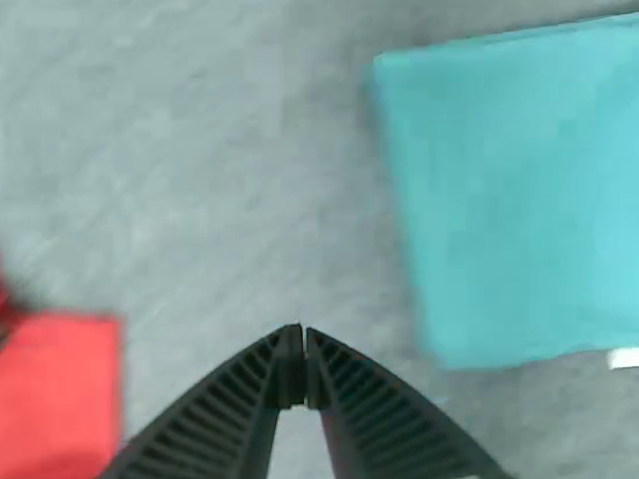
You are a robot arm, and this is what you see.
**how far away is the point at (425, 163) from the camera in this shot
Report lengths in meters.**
0.248 meters

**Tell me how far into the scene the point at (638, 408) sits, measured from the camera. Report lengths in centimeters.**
25.0 centimeters

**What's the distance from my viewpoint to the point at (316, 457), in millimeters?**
262 millimeters

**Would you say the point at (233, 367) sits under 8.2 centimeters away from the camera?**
no

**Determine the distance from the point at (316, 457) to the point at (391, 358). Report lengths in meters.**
0.064 meters

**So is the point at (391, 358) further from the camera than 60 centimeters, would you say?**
no

